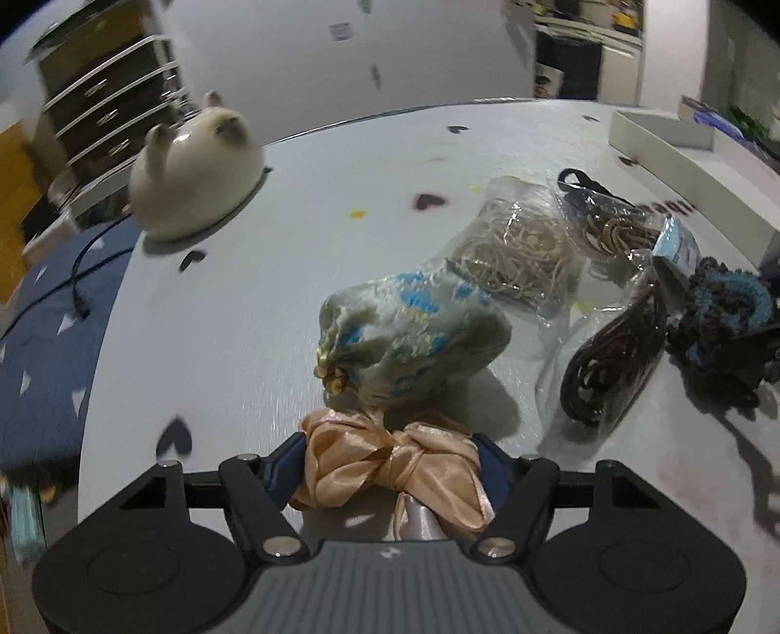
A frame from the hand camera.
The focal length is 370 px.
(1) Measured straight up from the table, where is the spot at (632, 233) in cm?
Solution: About 2.9 cm
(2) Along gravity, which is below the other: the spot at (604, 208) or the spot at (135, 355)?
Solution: The spot at (135, 355)
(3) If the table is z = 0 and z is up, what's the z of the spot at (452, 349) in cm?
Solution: About 5.2 cm
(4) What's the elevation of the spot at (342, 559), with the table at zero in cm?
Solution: About 10.0 cm
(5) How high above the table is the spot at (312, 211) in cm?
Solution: About 0.0 cm
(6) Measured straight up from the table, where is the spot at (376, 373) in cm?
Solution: About 4.9 cm
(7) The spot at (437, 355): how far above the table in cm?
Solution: About 5.2 cm
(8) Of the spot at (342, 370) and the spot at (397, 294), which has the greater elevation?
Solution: The spot at (397, 294)
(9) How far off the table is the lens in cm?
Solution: About 16.6 cm
